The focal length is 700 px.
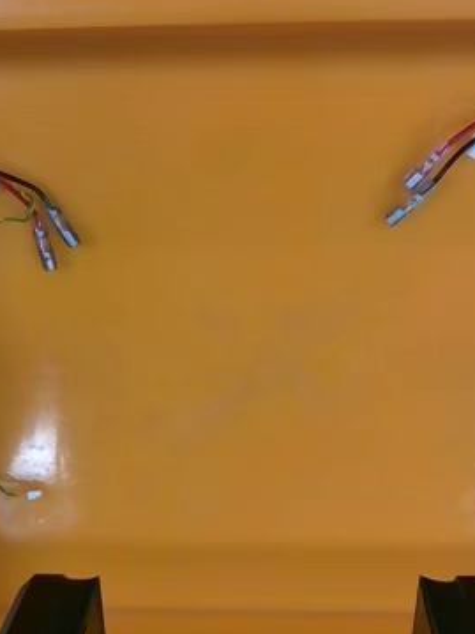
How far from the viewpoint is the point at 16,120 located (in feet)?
0.83

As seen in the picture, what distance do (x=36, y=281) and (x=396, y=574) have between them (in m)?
0.21

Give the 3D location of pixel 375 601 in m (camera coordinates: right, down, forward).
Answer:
(0.065, 0.134, 0.339)

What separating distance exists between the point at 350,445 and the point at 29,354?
141mm

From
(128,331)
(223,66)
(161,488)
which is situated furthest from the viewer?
(161,488)

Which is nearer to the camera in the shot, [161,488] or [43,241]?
[43,241]

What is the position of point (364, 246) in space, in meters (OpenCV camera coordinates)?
(0.049, -0.027, 0.265)

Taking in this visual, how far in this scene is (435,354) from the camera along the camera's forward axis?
0.28 metres

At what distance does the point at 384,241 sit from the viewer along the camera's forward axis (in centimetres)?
26.4

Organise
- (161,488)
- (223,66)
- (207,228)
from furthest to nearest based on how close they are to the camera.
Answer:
(161,488) → (207,228) → (223,66)

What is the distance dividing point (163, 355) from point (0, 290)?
0.230 feet

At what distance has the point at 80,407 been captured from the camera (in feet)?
0.99

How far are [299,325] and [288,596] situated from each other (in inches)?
5.56

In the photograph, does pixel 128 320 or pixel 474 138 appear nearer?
pixel 474 138

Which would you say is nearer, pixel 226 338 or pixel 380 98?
pixel 380 98

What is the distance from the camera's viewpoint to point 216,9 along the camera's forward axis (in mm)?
175

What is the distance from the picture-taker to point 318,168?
253 mm

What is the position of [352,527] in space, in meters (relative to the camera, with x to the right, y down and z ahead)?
(0.052, 0.094, 0.322)

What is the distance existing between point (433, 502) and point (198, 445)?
107 mm

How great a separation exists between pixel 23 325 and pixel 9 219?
1.79 inches

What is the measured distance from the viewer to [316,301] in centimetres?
27.6

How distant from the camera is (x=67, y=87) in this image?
0.807ft

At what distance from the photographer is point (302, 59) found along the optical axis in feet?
0.78
